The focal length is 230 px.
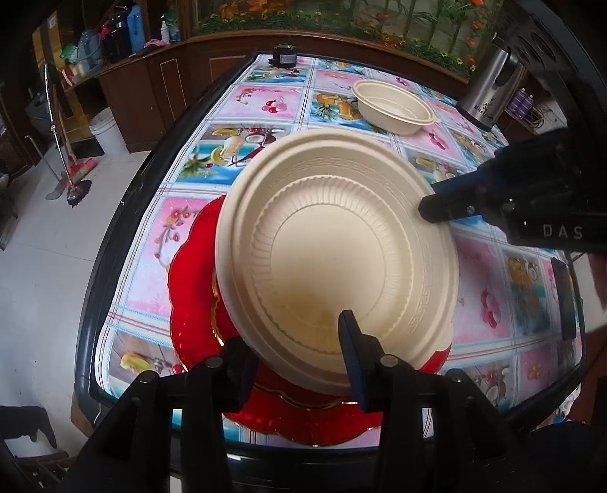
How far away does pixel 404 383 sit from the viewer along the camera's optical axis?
0.063 meters

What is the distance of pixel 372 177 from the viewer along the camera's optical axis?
147mm

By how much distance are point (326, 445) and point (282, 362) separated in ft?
0.208

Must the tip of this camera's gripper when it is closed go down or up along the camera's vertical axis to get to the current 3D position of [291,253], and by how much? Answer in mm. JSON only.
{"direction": "up", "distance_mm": 36}

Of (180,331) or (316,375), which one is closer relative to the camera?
(316,375)

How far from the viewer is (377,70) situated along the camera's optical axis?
483mm

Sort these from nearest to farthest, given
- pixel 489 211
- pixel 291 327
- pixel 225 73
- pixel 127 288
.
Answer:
pixel 489 211
pixel 291 327
pixel 127 288
pixel 225 73

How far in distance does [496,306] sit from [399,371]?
242mm

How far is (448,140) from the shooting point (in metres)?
0.348

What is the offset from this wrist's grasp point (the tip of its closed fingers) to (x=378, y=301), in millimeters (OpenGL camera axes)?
(49, 5, -15)

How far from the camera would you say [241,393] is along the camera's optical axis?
2.80 inches

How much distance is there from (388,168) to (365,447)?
0.702ft

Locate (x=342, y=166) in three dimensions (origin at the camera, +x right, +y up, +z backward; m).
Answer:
(0.026, 0.058, -0.142)

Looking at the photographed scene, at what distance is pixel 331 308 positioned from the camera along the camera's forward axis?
13.7 cm

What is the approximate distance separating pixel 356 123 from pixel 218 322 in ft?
1.118

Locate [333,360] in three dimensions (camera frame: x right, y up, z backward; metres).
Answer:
(0.016, -0.056, -0.114)

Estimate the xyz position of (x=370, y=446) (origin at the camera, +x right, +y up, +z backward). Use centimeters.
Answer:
(5.5, -15.6, -13.7)

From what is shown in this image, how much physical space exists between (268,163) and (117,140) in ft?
6.211

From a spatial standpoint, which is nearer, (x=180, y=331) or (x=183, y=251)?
(x=180, y=331)

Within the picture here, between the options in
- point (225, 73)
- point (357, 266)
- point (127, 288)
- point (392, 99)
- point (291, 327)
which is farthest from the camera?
point (225, 73)

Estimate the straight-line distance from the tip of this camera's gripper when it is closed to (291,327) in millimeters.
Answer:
13

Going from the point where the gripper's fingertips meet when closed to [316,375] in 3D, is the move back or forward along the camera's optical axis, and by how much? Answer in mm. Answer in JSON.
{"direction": "back", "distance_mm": 27}

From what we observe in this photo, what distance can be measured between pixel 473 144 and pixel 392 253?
457 mm

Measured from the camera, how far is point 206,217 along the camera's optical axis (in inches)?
6.48

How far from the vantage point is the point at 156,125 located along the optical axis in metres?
1.125

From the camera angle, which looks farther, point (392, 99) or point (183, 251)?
point (392, 99)

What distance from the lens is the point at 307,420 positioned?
11.4 centimetres
